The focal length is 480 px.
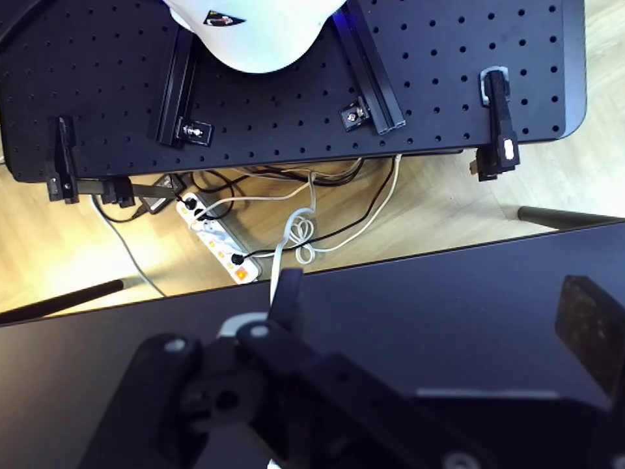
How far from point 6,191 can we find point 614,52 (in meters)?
1.837

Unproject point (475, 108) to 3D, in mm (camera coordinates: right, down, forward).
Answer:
(170, -131, 488)

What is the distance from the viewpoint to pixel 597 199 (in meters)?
1.214

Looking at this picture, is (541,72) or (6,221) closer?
(541,72)

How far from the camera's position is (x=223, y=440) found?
66.6 centimetres

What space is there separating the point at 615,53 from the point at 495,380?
1.028 m

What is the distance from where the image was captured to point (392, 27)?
0.501 meters

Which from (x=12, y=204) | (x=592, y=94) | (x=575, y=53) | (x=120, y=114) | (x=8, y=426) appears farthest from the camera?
(x=12, y=204)

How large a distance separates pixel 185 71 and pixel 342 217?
87.2cm

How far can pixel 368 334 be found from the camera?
611mm

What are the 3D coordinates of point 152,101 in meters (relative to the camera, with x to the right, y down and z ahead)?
(-0.184, -0.154, 0.569)

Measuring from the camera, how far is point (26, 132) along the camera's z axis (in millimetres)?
611

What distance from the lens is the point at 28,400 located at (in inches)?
28.62

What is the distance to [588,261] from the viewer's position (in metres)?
0.543

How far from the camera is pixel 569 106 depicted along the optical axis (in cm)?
46.9

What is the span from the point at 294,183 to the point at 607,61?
88.2cm

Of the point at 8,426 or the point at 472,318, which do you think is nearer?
the point at 472,318

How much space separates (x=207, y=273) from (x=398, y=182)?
0.651m

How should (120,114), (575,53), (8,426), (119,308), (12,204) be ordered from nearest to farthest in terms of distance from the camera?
1. (575,53)
2. (120,114)
3. (119,308)
4. (8,426)
5. (12,204)

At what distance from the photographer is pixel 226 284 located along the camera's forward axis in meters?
1.493

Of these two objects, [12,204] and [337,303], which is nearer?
[337,303]

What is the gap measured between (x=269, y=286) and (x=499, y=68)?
37.6 cm

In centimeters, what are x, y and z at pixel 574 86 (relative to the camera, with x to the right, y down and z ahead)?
(26.5, -15.0, 46.8)
